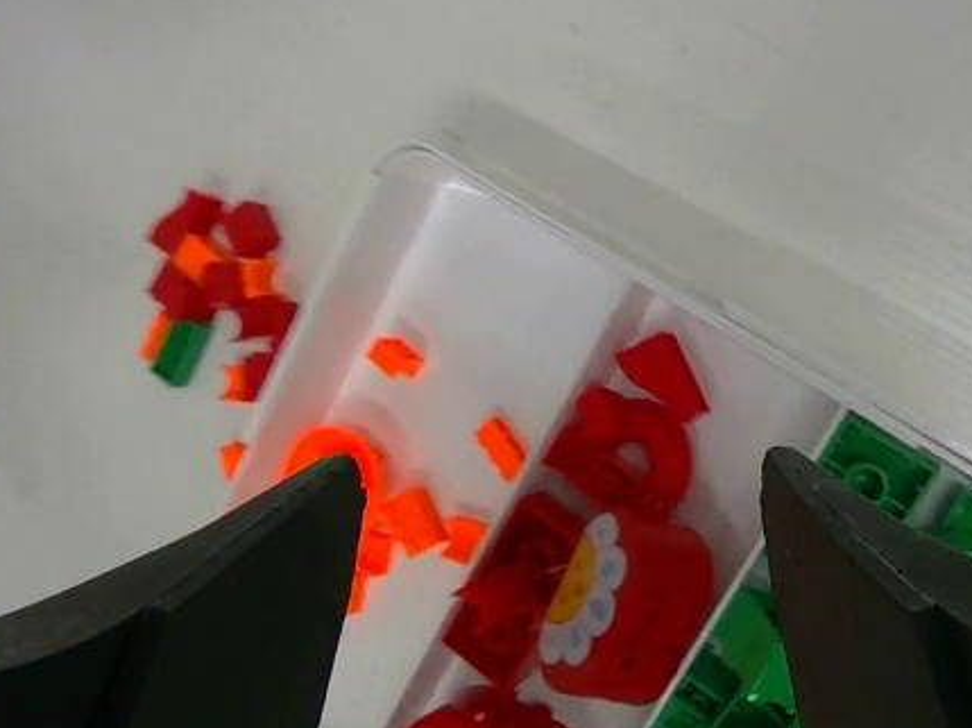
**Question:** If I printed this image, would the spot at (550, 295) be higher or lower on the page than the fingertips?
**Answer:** higher

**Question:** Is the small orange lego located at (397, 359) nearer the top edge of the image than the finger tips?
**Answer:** yes

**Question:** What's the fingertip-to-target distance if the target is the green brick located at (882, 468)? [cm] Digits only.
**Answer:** 15.9

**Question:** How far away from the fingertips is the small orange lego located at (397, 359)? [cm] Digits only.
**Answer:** 21.1

